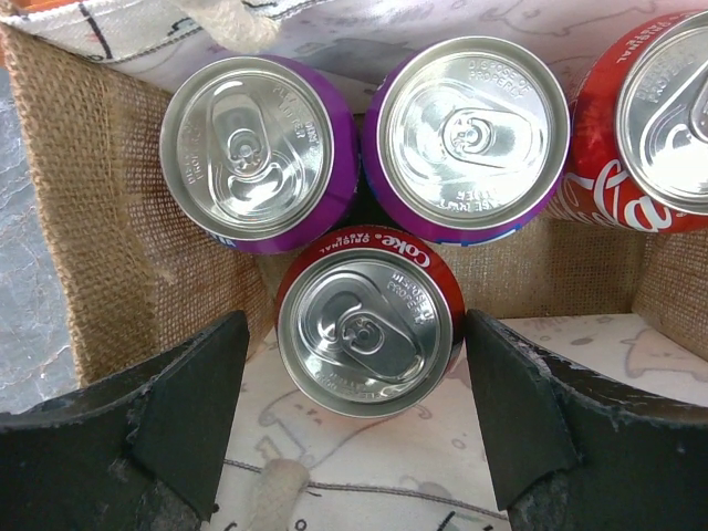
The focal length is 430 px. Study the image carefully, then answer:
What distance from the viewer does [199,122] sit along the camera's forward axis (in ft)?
0.423

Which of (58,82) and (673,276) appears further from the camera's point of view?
(673,276)

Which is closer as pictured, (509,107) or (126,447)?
(126,447)

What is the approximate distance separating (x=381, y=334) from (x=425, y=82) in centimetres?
7.5

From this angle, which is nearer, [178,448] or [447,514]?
[178,448]

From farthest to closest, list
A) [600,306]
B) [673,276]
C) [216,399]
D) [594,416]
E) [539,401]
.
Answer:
[600,306] → [673,276] → [216,399] → [539,401] → [594,416]

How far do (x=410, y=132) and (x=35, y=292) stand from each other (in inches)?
10.49

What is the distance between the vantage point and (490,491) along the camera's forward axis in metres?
0.124

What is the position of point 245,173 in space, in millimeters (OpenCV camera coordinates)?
(-35, -27, 129)

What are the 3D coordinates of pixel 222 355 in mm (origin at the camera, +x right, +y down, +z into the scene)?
(-39, 25, 121)

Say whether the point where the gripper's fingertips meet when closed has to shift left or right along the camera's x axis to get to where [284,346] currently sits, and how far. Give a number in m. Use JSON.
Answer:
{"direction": "left", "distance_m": 0.022}

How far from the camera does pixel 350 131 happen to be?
13.4 centimetres

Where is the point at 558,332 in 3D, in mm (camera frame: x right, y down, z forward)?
(99, 34, 215)

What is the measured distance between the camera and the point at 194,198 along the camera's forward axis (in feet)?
0.435

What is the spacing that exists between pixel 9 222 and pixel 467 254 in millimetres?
277

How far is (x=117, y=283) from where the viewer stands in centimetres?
11.4

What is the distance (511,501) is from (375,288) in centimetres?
6.6

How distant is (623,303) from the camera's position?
229 mm

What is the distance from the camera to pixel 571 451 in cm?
7.4

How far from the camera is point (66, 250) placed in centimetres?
9.9

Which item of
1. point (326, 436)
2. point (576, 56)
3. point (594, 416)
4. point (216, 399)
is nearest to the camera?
point (594, 416)

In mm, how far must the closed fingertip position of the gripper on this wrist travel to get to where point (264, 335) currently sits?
83

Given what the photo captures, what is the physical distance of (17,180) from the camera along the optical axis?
258 mm

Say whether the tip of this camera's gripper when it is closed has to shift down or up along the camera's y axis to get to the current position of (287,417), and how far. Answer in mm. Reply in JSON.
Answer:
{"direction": "down", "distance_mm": 32}

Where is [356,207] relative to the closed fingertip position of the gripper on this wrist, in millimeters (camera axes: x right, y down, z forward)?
(1, -39, 4)

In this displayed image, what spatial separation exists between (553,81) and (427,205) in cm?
4.8

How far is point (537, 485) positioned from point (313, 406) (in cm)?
8.2
